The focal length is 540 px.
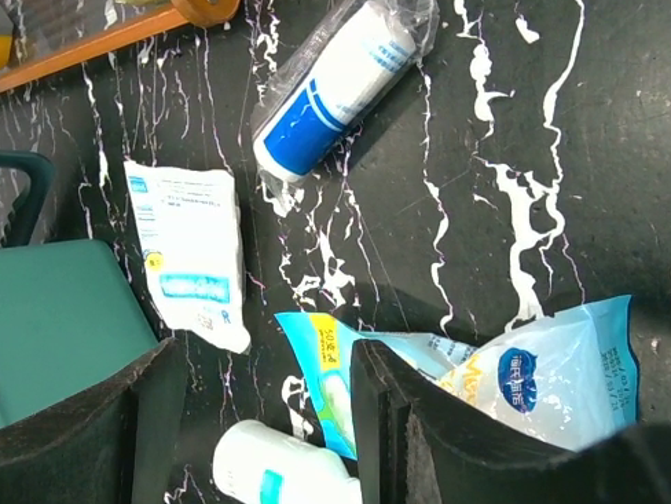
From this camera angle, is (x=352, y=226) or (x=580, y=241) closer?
(x=580, y=241)

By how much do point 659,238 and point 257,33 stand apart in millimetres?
210

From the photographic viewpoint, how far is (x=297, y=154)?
249 mm

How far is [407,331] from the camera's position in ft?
0.840

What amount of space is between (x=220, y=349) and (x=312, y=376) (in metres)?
0.096

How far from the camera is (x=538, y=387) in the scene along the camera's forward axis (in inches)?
7.64

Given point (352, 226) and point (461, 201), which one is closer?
point (461, 201)

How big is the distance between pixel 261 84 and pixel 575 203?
0.169 m

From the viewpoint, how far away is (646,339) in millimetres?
194

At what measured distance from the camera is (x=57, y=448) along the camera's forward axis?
0.067 meters

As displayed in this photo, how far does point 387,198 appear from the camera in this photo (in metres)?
0.253

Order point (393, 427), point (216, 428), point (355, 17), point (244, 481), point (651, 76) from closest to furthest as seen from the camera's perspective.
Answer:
point (393, 427)
point (651, 76)
point (355, 17)
point (244, 481)
point (216, 428)

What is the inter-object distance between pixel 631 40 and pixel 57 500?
20.5 centimetres

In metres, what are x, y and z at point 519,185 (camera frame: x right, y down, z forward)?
(0.070, -0.025, 0.215)

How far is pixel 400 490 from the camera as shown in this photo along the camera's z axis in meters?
0.086

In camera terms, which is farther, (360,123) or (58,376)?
(58,376)

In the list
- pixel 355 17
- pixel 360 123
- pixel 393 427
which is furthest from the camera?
pixel 360 123

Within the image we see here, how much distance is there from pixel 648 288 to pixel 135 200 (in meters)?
0.272

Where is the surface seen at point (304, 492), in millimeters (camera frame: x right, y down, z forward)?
(-15, 119, 261)

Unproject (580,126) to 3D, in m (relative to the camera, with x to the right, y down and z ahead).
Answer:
(0.086, -0.044, 0.199)

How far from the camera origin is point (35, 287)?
349 mm

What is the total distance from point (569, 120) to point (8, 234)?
0.451m

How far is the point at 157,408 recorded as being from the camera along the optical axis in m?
0.109
